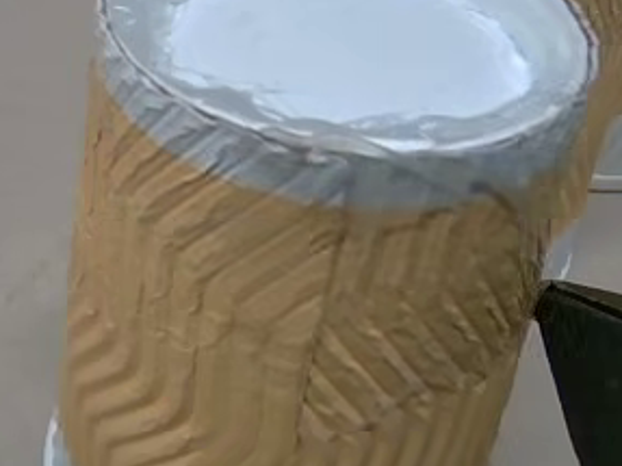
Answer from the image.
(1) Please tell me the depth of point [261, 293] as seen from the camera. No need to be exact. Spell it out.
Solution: Nine centimetres
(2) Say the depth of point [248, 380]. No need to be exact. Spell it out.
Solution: Nine centimetres
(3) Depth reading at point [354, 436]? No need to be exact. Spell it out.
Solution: Ten centimetres
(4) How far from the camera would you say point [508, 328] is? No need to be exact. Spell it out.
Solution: Ten centimetres
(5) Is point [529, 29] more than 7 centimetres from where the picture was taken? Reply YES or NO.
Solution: YES
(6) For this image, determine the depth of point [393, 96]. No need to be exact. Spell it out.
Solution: Nine centimetres
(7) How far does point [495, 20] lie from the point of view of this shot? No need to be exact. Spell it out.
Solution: Ten centimetres
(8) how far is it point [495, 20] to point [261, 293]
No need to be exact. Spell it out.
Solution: Four centimetres
